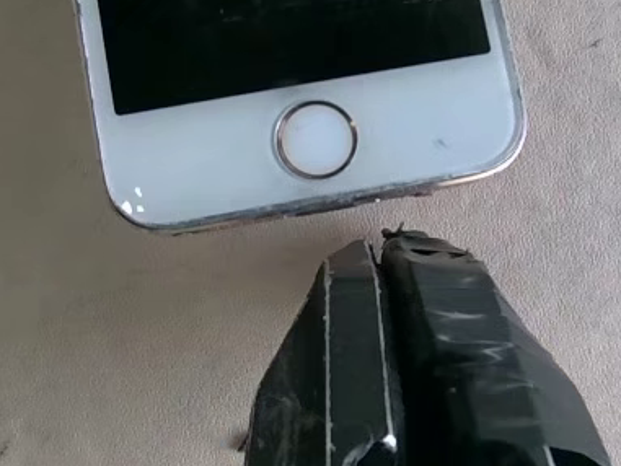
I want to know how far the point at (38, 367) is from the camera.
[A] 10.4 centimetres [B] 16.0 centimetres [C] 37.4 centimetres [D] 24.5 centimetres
[A] 10.4 centimetres
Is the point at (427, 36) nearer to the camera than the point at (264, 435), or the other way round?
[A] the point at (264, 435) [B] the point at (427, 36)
[A] the point at (264, 435)
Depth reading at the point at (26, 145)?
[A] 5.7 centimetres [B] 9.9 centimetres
[B] 9.9 centimetres
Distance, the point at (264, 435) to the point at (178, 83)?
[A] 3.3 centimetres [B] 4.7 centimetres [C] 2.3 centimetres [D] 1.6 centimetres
[B] 4.7 centimetres
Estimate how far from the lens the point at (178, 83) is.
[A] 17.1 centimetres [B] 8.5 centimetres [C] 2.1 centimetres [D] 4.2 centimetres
[B] 8.5 centimetres
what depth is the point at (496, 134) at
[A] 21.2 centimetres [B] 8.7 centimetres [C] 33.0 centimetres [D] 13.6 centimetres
[B] 8.7 centimetres
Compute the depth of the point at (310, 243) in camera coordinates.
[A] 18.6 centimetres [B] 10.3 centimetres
[B] 10.3 centimetres
